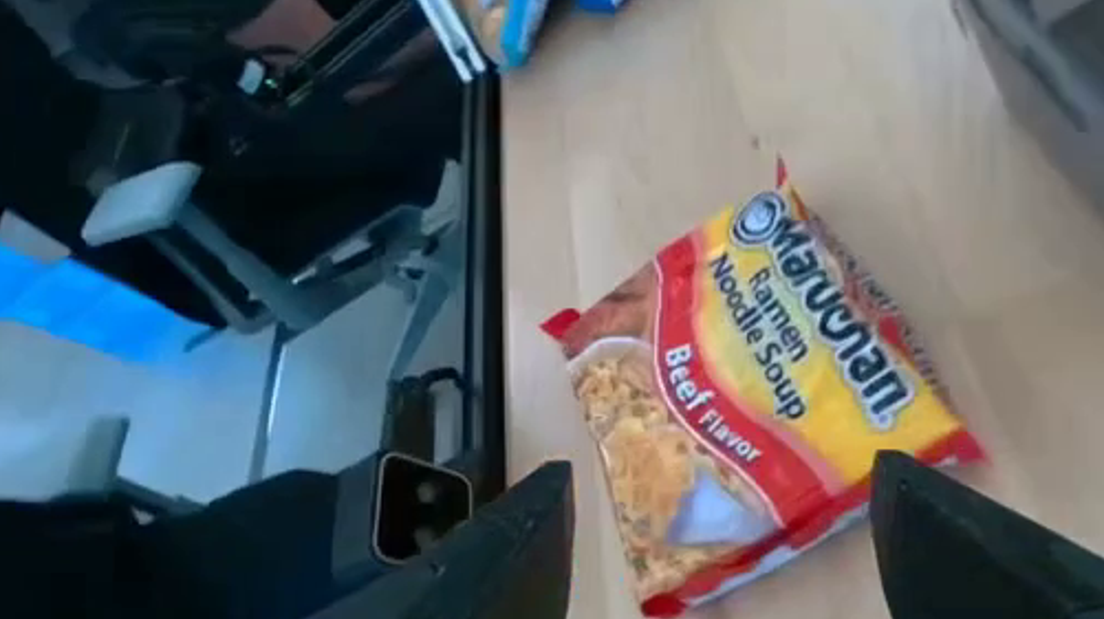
I'm curious, is the red Maruchan noodle packet narrower than 5 centimeters? Answer: No.
To get the red Maruchan noodle packet to the horizontal middle of the wrist-camera image, which way does it need to be moved sideways? Answer: left
